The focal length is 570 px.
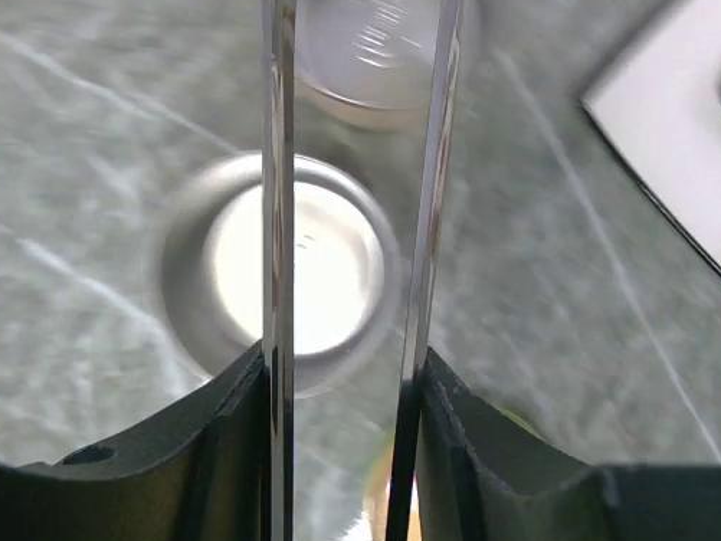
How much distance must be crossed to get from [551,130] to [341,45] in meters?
0.13

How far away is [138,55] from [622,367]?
1.081ft

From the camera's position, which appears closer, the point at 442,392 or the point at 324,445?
the point at 442,392

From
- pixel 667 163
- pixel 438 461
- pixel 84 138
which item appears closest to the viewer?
pixel 438 461

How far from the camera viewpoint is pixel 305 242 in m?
0.32

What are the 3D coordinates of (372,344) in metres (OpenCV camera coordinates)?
(0.007, 0.043, 0.326)

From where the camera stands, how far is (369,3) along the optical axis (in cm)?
31.1

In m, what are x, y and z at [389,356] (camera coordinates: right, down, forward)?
(0.017, 0.050, 0.326)

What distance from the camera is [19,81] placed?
1.060 feet

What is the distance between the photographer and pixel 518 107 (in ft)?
1.04

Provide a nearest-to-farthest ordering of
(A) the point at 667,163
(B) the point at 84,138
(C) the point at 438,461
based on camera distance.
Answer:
(C) the point at 438,461
(A) the point at 667,163
(B) the point at 84,138

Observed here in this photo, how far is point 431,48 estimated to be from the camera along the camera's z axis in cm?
31.1

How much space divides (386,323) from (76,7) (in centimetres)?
24.9

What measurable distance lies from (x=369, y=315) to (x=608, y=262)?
0.461ft

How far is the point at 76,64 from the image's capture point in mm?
322

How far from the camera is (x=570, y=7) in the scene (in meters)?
0.31

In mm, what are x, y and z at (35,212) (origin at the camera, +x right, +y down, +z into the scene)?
(-187, -33, 327)

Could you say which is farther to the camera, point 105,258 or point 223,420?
point 105,258

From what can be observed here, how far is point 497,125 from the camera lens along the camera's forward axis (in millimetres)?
318

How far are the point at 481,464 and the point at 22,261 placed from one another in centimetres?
33.5

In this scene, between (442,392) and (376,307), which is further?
(376,307)

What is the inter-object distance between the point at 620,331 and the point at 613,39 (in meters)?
0.17

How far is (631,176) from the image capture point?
12.48 inches
